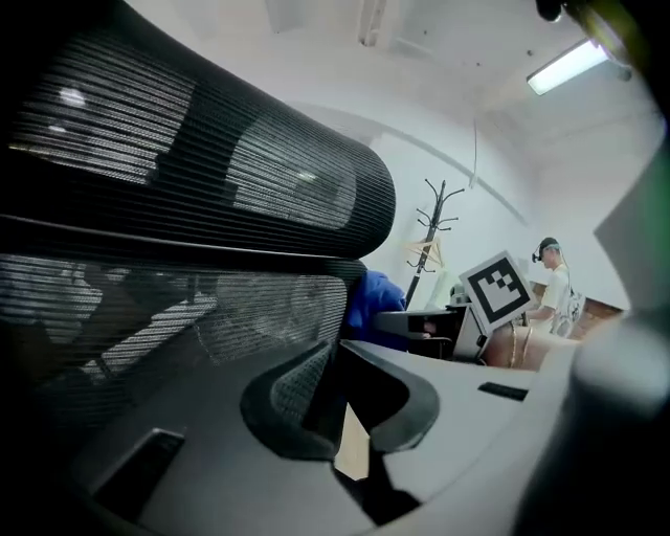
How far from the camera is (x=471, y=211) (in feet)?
4.15

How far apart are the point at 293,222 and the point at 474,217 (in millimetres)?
1937

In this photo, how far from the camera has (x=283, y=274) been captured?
15.2cm

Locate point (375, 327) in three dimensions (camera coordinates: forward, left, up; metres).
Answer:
(0.209, -0.059, -0.087)

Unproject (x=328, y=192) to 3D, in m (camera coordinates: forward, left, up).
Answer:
(0.141, 0.005, 0.069)

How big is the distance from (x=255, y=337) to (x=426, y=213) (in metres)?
1.54

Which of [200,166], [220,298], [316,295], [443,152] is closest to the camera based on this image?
[200,166]

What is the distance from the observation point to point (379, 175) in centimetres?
16.0

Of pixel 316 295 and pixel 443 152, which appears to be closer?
pixel 316 295

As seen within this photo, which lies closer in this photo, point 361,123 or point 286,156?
point 286,156

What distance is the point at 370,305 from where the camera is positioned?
215 millimetres

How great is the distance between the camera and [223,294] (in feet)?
0.36

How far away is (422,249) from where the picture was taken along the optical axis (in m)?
1.05

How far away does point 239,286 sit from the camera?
0.386ft

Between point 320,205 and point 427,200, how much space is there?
149.1cm

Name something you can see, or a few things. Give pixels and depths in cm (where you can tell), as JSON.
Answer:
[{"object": "mesh", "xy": [157, 208]}, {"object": "cloth", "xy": [370, 305], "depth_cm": 21.5}]

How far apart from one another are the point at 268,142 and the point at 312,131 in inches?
2.11

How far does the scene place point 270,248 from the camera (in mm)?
120
